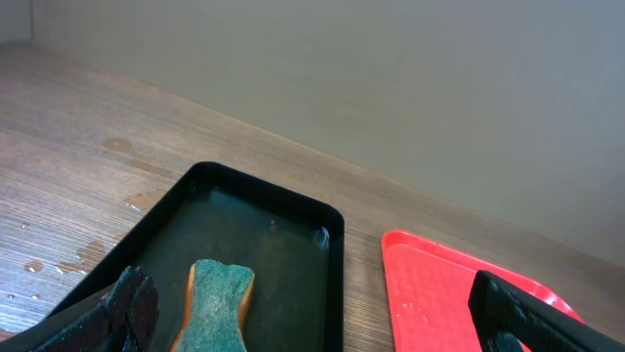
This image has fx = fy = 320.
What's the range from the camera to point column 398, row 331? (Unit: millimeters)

316 mm

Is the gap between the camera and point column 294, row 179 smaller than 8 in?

no

